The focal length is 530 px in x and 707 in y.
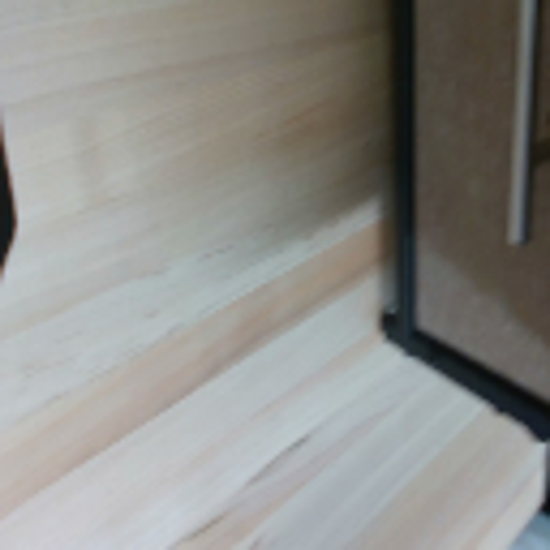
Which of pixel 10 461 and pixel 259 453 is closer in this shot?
pixel 10 461

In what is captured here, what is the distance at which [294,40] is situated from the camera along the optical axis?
1.191ft

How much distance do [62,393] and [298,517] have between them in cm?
22.7

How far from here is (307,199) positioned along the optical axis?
39.6cm

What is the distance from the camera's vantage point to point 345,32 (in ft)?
1.28

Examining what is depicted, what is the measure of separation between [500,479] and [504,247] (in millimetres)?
377

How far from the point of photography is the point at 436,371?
1.458ft

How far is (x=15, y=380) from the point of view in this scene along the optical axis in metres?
0.29

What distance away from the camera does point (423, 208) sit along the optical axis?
424 millimetres

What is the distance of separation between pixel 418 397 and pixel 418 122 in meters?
0.22

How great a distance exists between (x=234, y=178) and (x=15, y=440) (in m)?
0.17

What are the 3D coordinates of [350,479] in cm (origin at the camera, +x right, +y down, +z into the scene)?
(6.7, 14.0, 48.4)

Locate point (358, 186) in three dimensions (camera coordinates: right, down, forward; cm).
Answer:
(6.7, -5.2, 42.8)

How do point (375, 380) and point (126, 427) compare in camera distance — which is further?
point (375, 380)

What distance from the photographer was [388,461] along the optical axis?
0.52m

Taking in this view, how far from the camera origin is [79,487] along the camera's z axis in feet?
1.06

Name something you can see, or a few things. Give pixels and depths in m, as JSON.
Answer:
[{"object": "silver bar", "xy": [522, 131], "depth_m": 0.331}]
